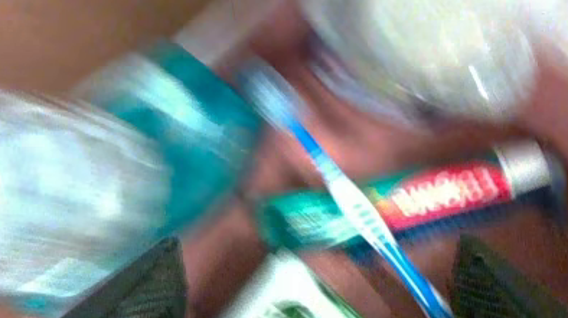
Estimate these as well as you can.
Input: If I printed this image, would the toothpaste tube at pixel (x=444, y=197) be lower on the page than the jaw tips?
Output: no
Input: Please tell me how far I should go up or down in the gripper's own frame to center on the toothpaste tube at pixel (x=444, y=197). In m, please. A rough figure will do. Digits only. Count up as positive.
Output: -0.08
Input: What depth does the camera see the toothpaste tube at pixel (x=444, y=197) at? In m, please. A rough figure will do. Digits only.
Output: 0.23
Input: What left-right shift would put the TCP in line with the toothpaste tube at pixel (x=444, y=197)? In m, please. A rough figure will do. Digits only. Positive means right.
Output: 0.06
